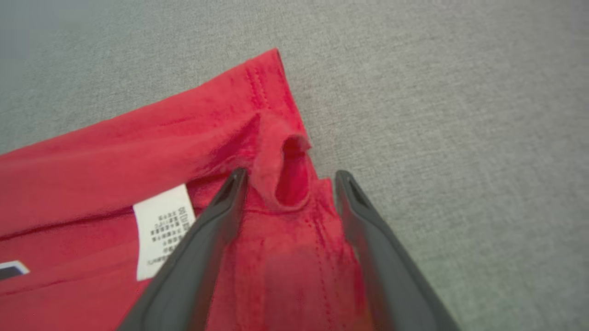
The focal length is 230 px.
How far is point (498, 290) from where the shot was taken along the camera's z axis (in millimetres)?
79

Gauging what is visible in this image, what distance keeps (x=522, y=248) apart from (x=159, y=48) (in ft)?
0.738

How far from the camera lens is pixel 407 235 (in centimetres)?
8.9

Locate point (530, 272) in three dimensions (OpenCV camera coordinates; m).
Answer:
(0.090, 0.042, 0.080)

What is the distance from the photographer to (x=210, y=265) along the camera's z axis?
0.220 ft

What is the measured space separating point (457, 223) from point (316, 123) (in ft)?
0.244

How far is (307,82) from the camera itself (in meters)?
0.124

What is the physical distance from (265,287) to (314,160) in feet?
0.186

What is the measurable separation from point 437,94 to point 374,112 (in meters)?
0.034

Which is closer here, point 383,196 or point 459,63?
point 383,196

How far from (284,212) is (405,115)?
0.075 meters

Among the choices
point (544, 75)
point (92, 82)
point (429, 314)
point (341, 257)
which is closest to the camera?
point (429, 314)

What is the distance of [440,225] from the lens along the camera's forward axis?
0.090 m

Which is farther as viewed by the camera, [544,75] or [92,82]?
[92,82]

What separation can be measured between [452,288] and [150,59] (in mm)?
206

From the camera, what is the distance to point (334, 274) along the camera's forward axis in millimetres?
85

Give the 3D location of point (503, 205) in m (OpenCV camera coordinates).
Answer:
(0.086, 0.018, 0.090)

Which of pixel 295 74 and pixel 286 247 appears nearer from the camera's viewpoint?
pixel 286 247

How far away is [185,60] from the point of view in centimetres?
14.3

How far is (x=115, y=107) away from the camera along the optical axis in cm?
13.2

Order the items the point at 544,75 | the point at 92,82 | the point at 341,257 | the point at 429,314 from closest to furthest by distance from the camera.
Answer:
the point at 429,314, the point at 341,257, the point at 544,75, the point at 92,82

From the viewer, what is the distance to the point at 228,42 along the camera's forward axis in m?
0.145

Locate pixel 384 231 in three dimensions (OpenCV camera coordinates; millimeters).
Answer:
(30, 22, 73)
